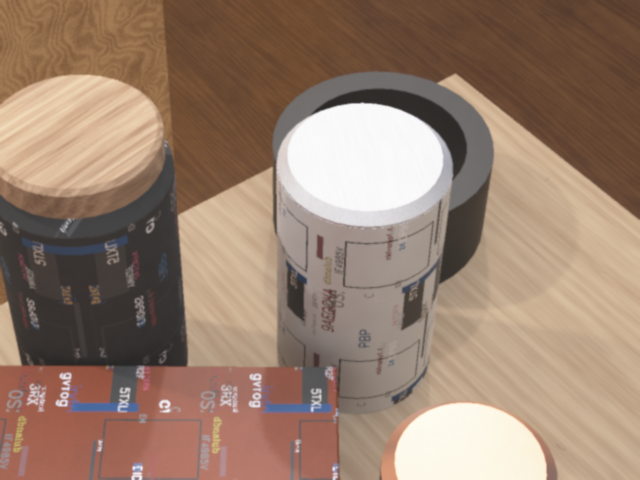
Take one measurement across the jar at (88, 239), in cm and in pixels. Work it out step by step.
Actual size ≈ 11.3 cm
Endpoints: (76, 75), (98, 365)
Size in the image = √((98 − 76)² + (365 − 75)²) = 291 px
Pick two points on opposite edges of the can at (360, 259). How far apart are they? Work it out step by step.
Actual size ≈ 6.4 cm
Endpoints: (277, 259), (441, 259)
Size in the image = 441 − 277 = 164 px
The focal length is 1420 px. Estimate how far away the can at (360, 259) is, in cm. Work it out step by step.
Depth = focal length × actual size / size in the image = 1420 × 6.4 / 164 = 55.4 cm
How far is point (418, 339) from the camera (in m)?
0.573
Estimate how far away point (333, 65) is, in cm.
202.7
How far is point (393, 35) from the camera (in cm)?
207.7
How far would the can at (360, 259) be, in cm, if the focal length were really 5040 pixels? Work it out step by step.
Depth = focal length × actual size / size in the image = 5040 × 6.4 / 164 = 196.7 cm
